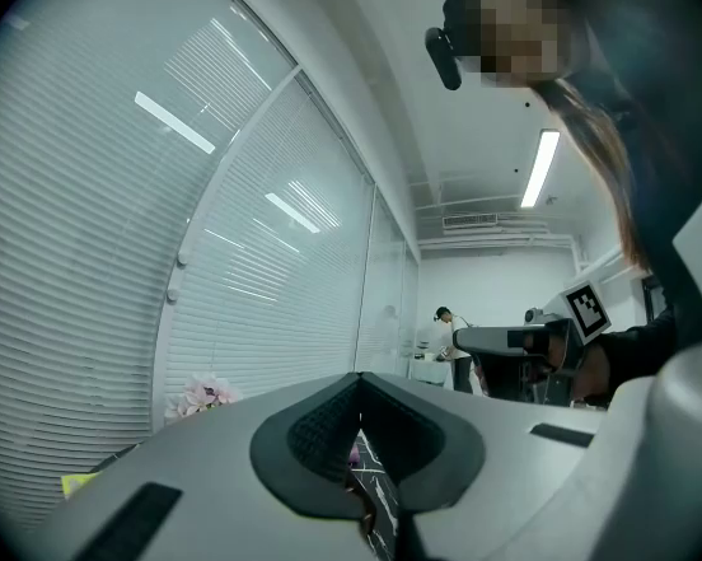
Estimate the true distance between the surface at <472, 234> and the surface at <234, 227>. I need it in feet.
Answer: ~10.9 feet
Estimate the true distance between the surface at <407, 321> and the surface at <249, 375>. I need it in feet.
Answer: ~7.5 feet
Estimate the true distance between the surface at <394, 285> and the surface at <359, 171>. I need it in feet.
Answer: ~4.0 feet
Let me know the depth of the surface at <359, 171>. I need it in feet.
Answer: ~4.5 feet
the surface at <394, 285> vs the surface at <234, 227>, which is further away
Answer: the surface at <394, 285>
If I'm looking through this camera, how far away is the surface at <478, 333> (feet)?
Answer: ~0.6 feet
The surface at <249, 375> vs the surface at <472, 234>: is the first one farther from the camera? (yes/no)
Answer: no
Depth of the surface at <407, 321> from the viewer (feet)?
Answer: ~8.5 feet
